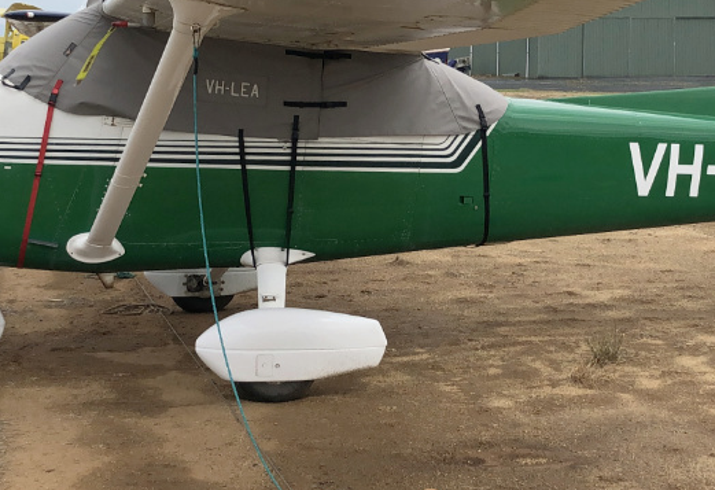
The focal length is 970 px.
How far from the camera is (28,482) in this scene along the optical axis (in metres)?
4.55

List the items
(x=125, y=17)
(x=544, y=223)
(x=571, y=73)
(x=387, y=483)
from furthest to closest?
(x=571, y=73) → (x=544, y=223) → (x=125, y=17) → (x=387, y=483)

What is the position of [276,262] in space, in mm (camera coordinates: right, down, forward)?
(-475, 96, 5863)

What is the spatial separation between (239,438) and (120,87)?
214 cm

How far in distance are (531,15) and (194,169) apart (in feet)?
7.25

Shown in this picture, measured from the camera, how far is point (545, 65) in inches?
1868

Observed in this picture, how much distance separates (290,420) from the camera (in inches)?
210

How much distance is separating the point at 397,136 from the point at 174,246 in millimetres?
1502

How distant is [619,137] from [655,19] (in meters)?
43.7

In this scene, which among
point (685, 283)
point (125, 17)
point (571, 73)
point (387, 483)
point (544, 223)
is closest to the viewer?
point (387, 483)

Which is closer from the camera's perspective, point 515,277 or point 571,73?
point 515,277

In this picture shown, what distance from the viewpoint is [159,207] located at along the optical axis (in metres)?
5.81

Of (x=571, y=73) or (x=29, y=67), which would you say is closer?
(x=29, y=67)

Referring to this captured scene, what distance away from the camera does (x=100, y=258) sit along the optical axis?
5.71 metres

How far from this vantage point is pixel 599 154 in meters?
6.31

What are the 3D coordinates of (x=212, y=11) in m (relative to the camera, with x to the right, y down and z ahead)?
(-0.66, -1.07, 4.41)

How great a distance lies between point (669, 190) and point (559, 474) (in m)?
2.65

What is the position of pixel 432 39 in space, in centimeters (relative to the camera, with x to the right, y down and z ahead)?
(45, -123, 565)

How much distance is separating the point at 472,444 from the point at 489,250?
5.81 meters

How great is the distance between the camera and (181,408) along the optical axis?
5.58 meters

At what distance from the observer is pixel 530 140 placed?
20.5ft

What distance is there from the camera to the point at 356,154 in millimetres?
5983
